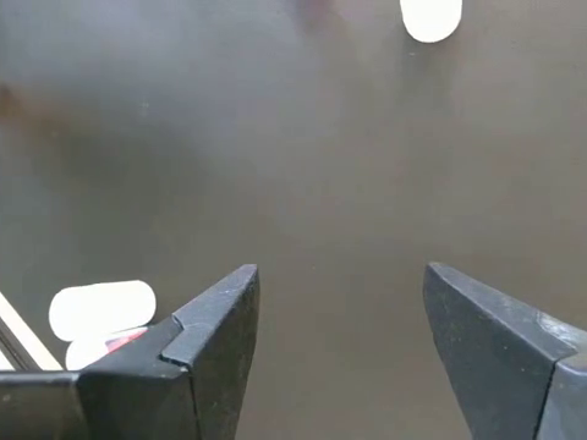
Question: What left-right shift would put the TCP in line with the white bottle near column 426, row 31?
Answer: From here, 5.5 centimetres right.

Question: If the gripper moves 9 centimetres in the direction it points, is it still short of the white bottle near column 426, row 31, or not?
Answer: Yes

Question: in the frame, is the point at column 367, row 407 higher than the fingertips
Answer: No.

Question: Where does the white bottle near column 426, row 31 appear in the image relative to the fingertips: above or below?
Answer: In the image, the white bottle near column 426, row 31 is above the fingertips.

